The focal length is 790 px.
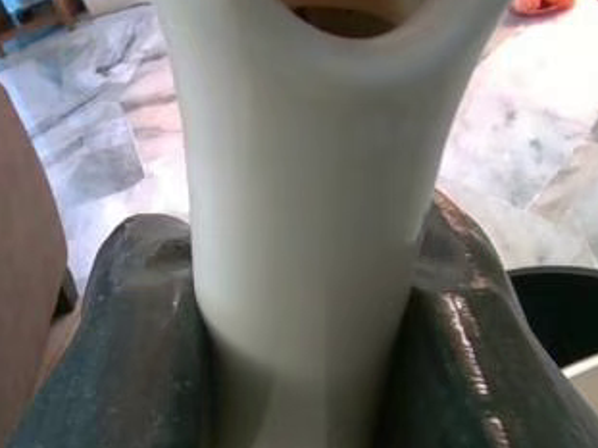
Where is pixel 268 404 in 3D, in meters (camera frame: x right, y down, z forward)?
(-0.003, 0.018, 0.077)

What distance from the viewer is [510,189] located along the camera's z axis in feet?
4.247

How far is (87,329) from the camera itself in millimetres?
74

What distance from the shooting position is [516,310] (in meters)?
0.076

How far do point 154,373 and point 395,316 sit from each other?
0.079ft

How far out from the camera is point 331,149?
0.198 feet

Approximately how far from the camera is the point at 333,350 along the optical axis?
0.072 meters

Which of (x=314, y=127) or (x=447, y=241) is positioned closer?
(x=314, y=127)

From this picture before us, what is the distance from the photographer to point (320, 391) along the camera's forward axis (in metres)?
0.076

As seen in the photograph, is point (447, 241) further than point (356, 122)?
Yes

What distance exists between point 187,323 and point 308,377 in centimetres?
1.3

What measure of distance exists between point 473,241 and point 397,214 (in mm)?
24

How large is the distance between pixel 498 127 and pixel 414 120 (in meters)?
1.429

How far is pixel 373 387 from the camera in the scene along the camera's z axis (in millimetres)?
78

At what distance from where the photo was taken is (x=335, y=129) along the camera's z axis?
0.060 metres

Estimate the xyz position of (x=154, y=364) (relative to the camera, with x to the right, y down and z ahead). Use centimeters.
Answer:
(-1.2, 1.1, 6.2)

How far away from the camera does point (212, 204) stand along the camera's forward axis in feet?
0.221

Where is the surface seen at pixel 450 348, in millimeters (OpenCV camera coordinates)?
(13, 10, 67)

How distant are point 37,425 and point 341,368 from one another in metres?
0.028
